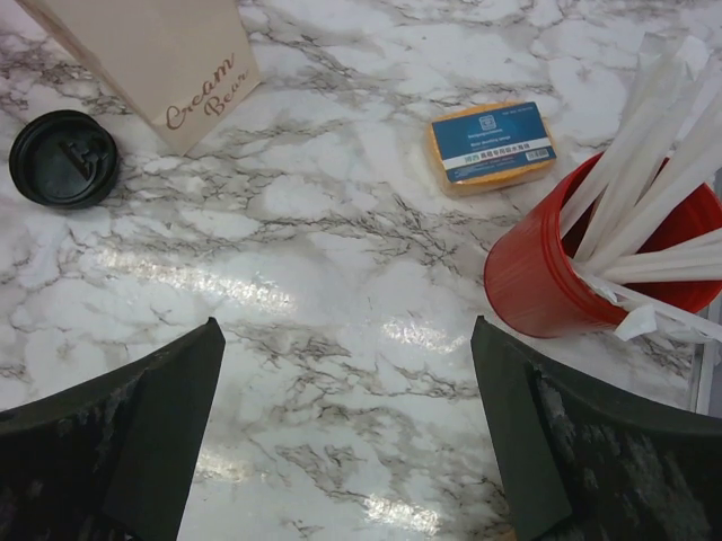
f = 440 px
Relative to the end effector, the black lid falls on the left.
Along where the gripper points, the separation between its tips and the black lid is 26.9 cm.
